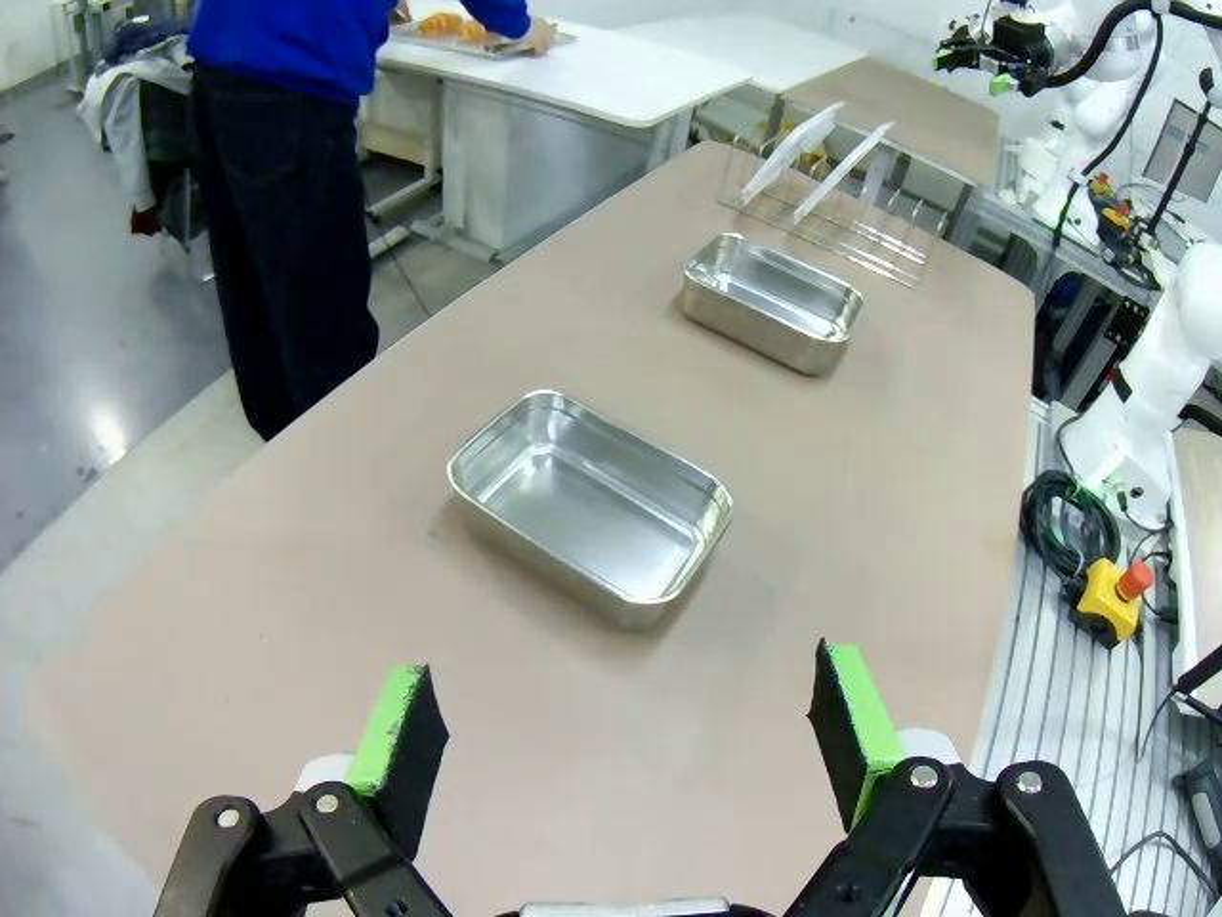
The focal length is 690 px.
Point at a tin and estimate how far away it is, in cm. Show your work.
Pixel: (589, 501)
Endpoints: (482, 428), (699, 574)
Span in the image = sqrt((699 - 482)^2 + (574 - 428)^2) = 262 px
Physical span ≈ 19.0 cm
Distance from the camera = focal length * physical span / span in the image = 690 * 19.0 / 262 = 50.0 cm
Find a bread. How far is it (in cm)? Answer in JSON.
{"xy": [453, 25], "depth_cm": 140.2}
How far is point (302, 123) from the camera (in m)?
0.855
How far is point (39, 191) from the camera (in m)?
2.411
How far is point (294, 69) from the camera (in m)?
0.791
